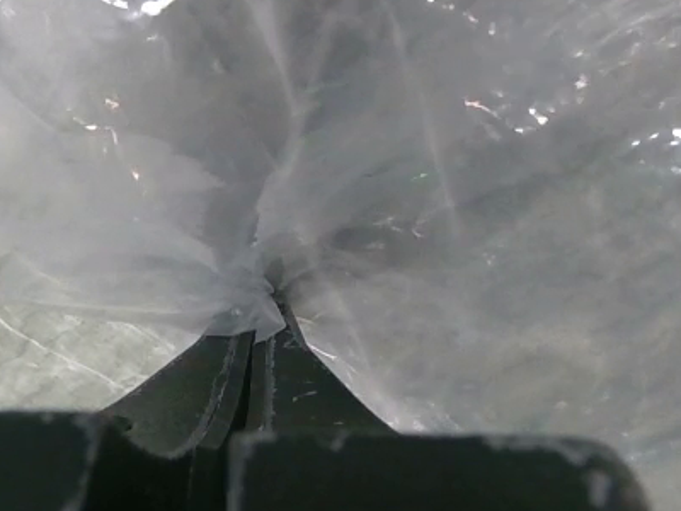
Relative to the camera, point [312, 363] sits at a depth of 0.100 meters.
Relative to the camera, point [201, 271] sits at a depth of 0.146 meters.
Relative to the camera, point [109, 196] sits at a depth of 0.130 meters.
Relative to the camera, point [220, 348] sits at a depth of 0.105 meters.
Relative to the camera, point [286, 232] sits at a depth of 0.138 meters.
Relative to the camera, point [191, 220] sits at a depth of 0.135 meters.
